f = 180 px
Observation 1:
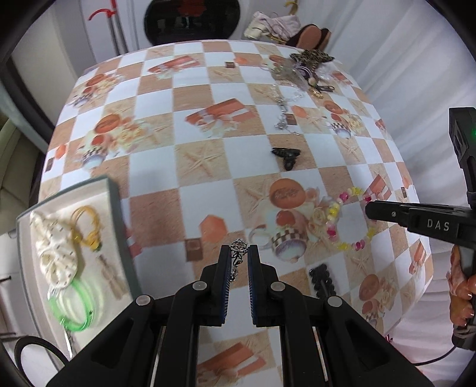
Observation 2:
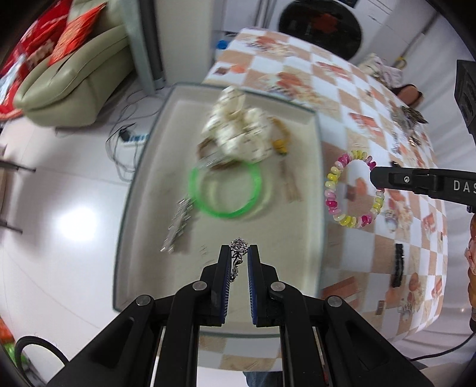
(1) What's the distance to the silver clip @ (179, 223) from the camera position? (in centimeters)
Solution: About 18.6 cm from the camera.
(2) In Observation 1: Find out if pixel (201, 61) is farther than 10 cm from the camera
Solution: Yes.
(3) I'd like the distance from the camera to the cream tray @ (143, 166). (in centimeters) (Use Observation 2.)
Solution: 17.9 cm, roughly.
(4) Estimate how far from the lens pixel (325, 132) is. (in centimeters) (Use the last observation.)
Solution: 26.5 cm from the camera.
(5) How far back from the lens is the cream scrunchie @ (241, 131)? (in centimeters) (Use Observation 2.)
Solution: Depth: 18.4 cm.
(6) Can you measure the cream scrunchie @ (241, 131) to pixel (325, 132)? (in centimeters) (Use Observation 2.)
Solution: My estimate is 16.7 cm.
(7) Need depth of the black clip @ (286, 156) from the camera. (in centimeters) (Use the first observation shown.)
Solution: It's 23.2 cm away.
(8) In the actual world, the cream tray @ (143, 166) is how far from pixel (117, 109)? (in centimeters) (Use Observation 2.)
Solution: Just about 103.5 cm.
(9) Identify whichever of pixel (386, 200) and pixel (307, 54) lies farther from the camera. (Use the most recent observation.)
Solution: Farther: pixel (307, 54)
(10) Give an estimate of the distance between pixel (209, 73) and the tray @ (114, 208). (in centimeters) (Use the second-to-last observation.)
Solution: Around 28.3 cm, point to point.
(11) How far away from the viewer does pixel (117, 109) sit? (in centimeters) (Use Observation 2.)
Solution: That's 81.4 cm.
